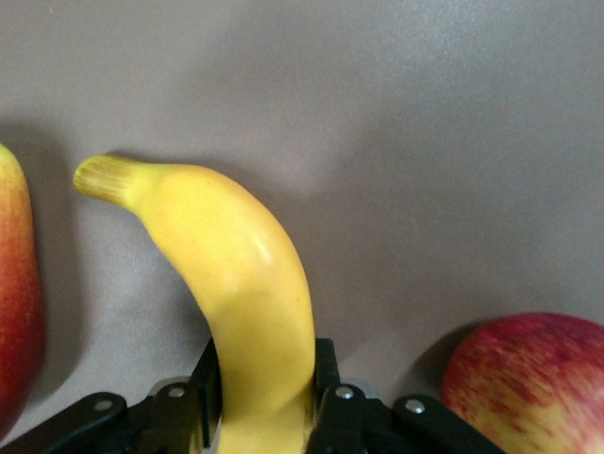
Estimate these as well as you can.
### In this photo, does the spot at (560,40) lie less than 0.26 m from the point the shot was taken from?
Yes

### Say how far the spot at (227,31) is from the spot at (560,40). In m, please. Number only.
0.130

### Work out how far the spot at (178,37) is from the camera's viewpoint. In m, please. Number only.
0.151

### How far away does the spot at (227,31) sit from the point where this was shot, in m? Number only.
0.152

